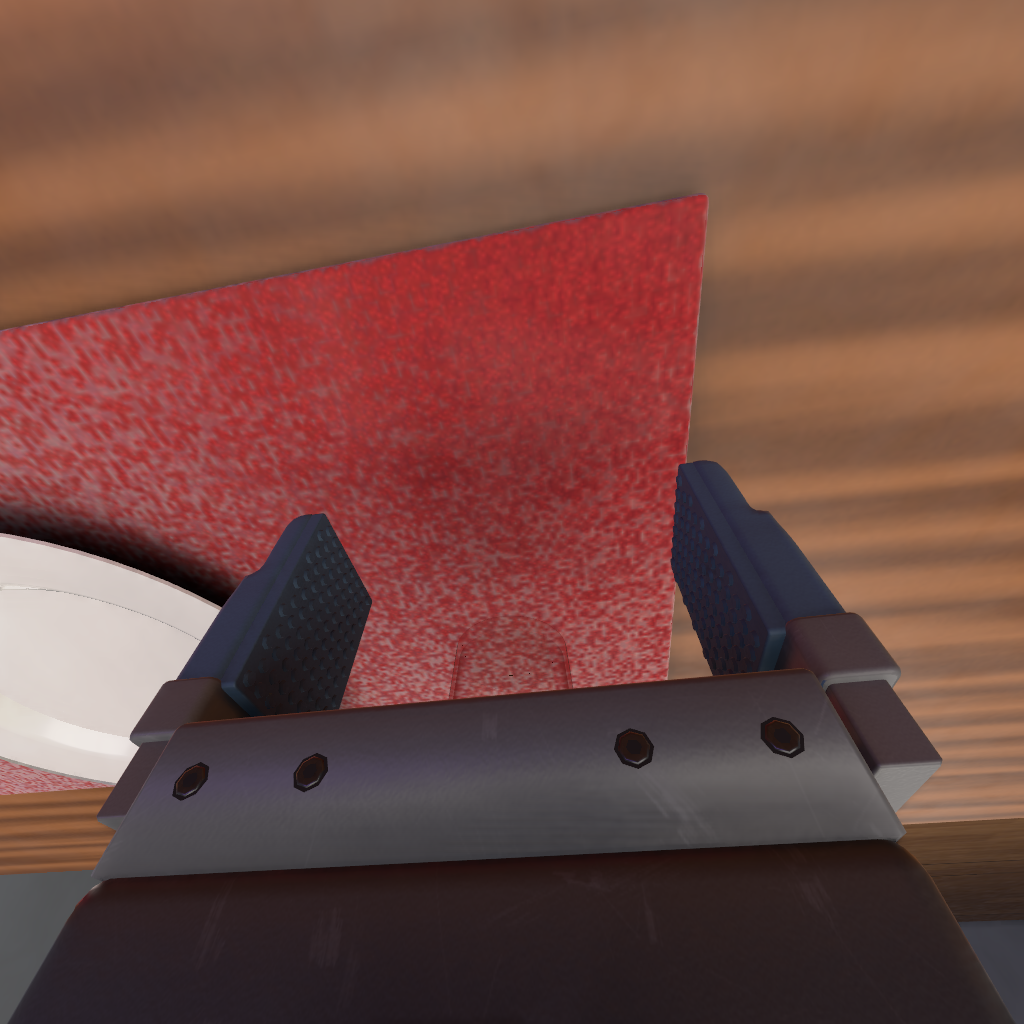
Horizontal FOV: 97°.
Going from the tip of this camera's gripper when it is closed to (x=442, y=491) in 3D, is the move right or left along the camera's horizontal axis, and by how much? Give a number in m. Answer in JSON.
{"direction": "left", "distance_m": 0.028}

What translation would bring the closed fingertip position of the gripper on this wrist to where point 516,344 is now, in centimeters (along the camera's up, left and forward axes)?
(6.4, -0.3, 2.0)

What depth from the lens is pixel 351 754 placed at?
0.062 m

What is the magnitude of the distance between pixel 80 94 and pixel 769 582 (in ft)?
0.671

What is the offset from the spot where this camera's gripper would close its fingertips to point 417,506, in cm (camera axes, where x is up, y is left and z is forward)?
(1.1, 3.9, 6.3)

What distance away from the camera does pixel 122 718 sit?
0.977ft

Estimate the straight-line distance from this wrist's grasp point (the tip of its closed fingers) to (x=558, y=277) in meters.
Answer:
0.082

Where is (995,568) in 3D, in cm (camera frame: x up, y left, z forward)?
(-2.9, -24.6, 23.0)

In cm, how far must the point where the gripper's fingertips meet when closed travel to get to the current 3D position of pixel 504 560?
8.5

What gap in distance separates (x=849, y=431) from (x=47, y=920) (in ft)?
14.098

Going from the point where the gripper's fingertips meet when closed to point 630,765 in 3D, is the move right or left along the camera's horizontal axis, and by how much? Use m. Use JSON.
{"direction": "right", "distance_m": 0.016}

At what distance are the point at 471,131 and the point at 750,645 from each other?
14.5 centimetres

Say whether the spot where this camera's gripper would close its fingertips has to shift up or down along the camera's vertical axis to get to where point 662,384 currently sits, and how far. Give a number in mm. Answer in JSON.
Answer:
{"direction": "up", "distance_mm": 54}

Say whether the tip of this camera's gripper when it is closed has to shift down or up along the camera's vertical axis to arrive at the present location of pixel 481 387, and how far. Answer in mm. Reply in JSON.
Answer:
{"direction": "up", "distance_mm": 53}

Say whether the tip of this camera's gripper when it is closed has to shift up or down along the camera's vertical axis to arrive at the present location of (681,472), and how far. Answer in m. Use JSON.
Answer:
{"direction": "up", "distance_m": 0.018}

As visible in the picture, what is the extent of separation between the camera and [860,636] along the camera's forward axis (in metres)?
0.069

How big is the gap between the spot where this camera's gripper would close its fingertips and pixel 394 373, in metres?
0.074

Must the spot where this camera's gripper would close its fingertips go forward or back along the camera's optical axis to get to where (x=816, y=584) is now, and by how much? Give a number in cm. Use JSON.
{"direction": "back", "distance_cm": 5.2}

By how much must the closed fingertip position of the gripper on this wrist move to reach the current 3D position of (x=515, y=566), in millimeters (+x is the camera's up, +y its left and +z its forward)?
(-18, -3, 86)

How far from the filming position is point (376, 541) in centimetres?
20.7
